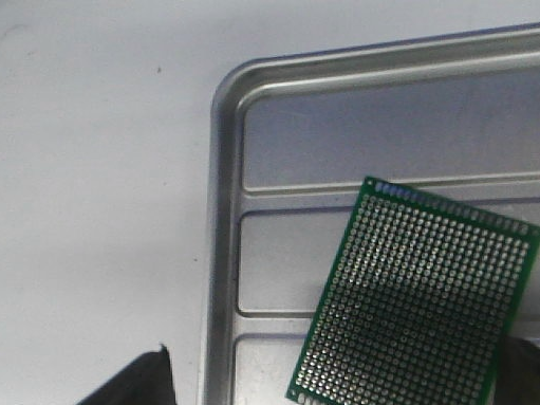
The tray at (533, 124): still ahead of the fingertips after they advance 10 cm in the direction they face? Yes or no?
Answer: No
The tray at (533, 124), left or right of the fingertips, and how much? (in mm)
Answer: Right 65 mm
